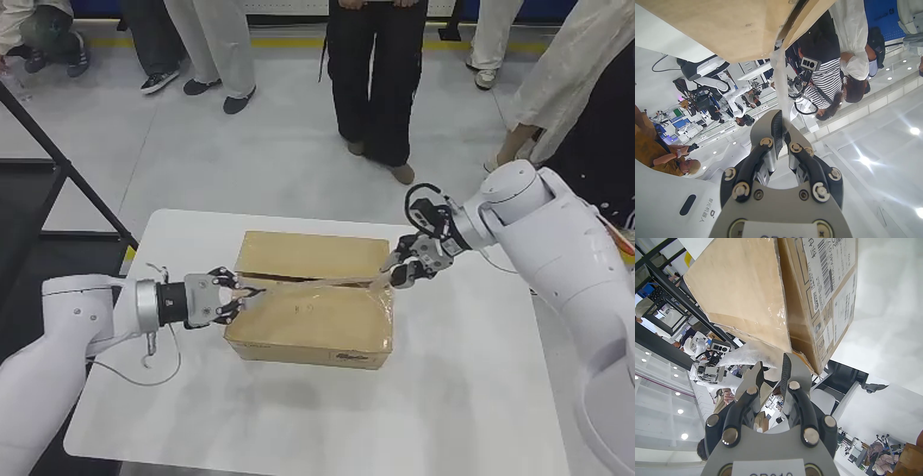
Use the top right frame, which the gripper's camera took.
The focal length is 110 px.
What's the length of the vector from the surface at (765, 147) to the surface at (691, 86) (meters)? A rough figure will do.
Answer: I'd say 3.04 meters.
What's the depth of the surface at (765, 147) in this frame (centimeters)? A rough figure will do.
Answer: I'd estimate 9 centimeters.
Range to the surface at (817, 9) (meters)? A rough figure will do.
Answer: 0.15 meters or so.
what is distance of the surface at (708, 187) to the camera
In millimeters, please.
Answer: Looks like 401 millimeters.
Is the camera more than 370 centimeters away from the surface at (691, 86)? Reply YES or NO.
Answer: NO
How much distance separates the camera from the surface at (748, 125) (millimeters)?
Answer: 2068 millimeters.
